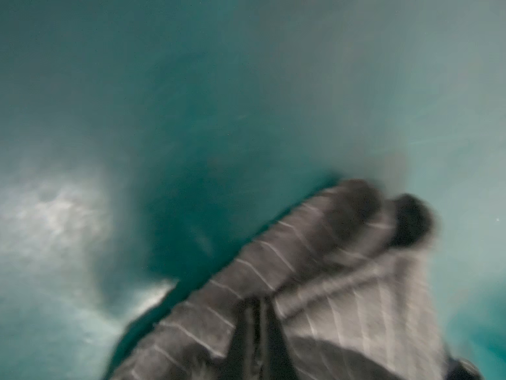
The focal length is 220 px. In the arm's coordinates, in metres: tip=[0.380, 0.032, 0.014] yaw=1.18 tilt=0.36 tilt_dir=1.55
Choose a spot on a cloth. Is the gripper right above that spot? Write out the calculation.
Cloth: at (338, 259)
Going straight down, the gripper lands at: (252, 310)
Gap right in the picture ~ 0.040 m
Gap up in the picture ~ 0.019 m
Picture right, in the arm's axes = (cos(yaw), sin(yaw)) = (cos(1.18), sin(1.18)) = (0.381, 0.925)
Picture up, in the arm's axes = (-sin(yaw), cos(yaw)) = (-0.925, 0.381)
Move = gap right * picture right + gap up * picture up = 0.040 * (0.381, 0.925) + 0.019 * (-0.925, 0.381) = (-0.002, 0.044) m
New position = tip + move = (0.380, 0.032) + (-0.002, 0.044) = (0.378, 0.076) m
Length of the move = sqrt((-0.002)**2 + 0.044**2) = 0.044 m
Lined up (within 0.02 m)? 0.044 >= 0.02, so no
